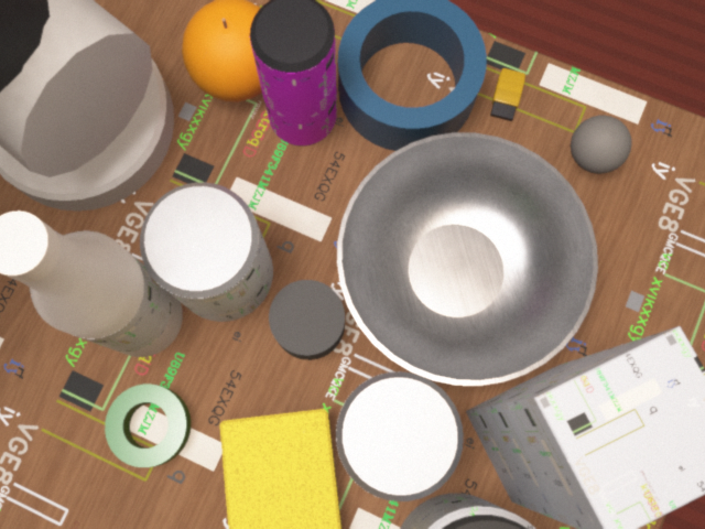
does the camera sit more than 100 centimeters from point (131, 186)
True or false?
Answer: false
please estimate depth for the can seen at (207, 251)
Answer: Somewhere near 47.5 centimeters.
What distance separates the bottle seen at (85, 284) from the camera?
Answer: Maybe 40.4 centimeters.
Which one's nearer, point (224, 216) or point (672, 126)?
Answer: Point (224, 216) is closer.
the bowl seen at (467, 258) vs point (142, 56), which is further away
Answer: Farther: the bowl seen at (467, 258)
